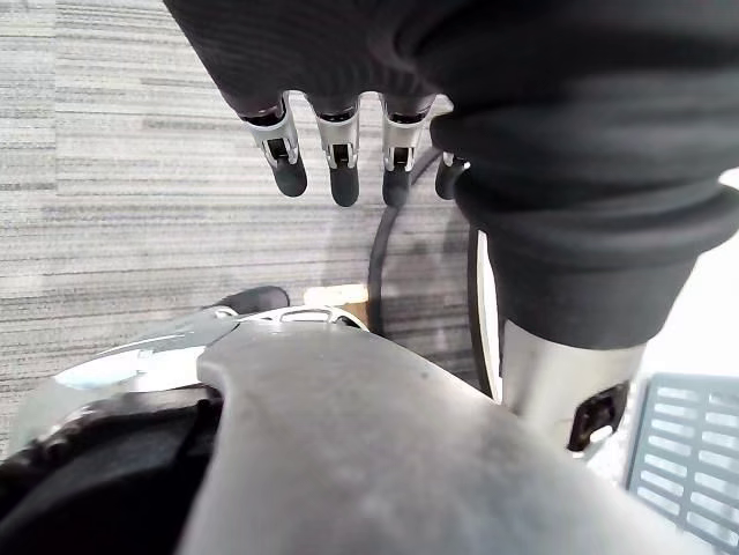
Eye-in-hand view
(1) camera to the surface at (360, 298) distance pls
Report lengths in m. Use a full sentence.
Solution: The camera is separated from the surface at (360, 298) by 0.578 metres.
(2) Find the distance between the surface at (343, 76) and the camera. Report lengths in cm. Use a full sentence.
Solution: The distance from the camera to the surface at (343, 76) is 8.7 centimetres.
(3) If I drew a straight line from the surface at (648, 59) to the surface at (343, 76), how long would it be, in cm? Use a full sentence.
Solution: The direct distance between the surface at (648, 59) and the surface at (343, 76) works out to 6.5 centimetres.
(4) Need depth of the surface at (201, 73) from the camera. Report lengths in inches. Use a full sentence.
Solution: The surface at (201, 73) lies at roughly 21.3 inches from the camera.
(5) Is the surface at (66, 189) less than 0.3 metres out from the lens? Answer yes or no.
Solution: no
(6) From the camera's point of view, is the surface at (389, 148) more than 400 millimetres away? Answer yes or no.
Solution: no
